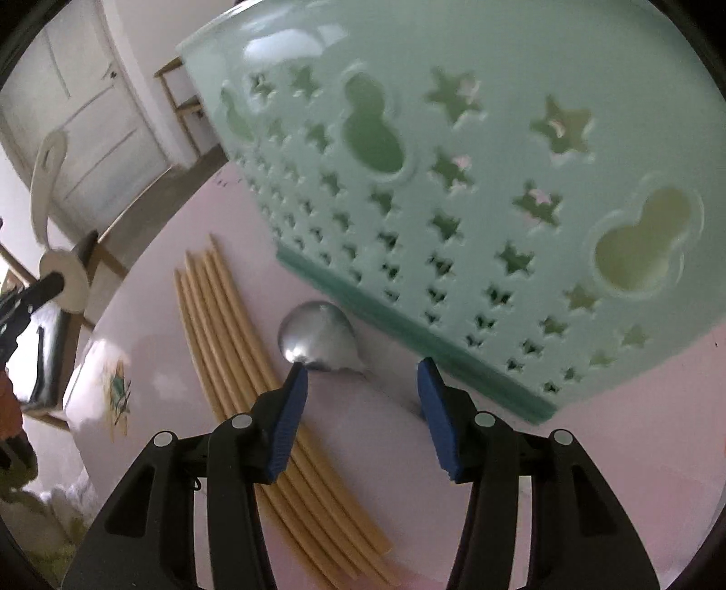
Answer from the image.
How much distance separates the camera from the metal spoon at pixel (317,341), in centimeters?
13.4 cm
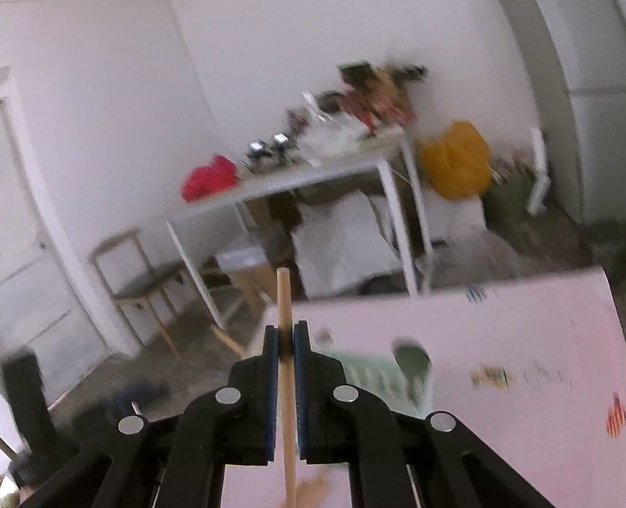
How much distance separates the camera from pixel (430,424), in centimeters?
6.5 cm
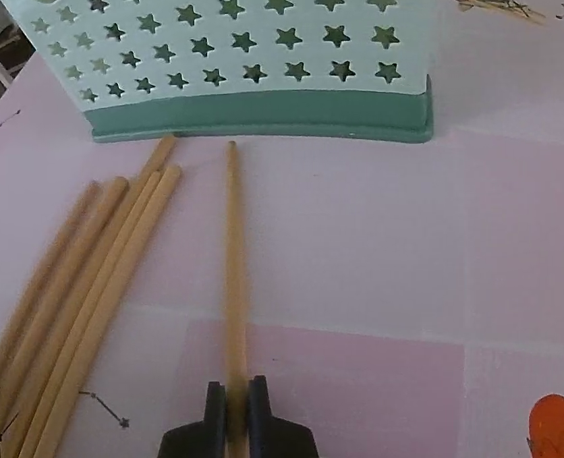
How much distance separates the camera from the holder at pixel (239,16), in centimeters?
14.5 cm
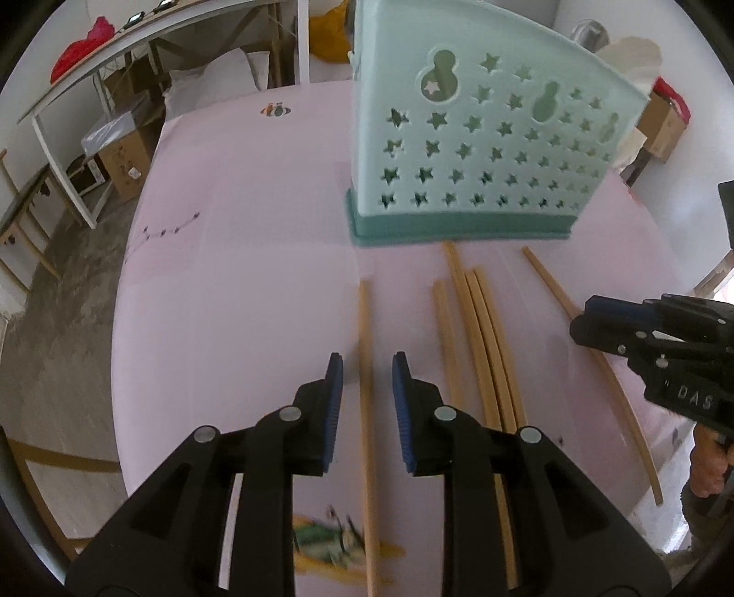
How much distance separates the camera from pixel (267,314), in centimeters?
14.2 cm
